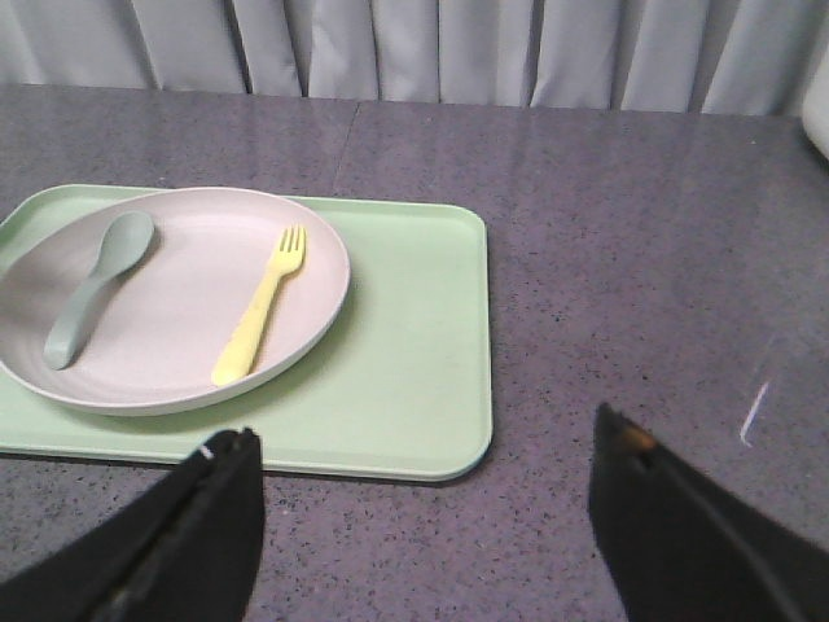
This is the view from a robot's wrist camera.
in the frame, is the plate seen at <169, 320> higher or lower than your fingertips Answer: higher
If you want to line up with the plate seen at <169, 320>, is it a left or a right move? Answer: left
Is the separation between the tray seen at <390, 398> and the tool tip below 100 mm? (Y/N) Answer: N
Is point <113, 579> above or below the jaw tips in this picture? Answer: below
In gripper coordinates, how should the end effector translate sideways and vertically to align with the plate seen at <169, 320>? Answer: left 168 mm, then down 96 mm
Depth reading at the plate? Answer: 431 mm
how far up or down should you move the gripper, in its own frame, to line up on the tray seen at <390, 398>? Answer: down 120 mm
